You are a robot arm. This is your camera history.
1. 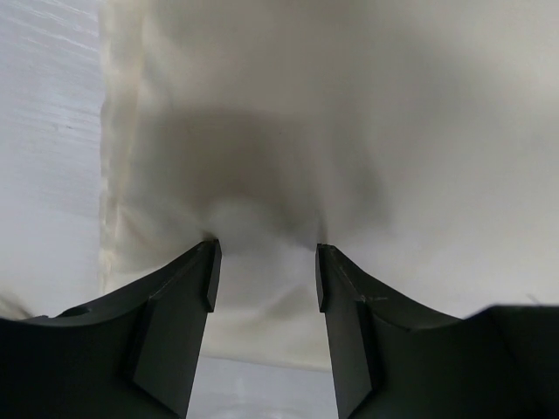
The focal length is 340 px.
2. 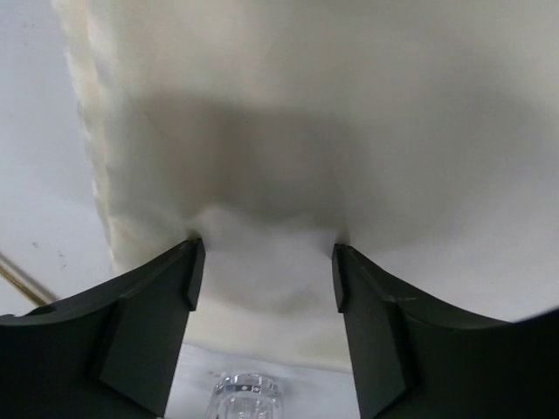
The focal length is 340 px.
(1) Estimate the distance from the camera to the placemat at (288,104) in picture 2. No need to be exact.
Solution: 11 centimeters
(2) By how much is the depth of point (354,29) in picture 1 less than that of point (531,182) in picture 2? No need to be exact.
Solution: 2 centimeters
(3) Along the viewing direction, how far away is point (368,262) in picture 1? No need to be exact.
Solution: 16 centimeters
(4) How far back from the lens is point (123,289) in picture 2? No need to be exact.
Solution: 9 centimeters
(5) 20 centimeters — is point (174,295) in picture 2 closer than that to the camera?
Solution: Yes
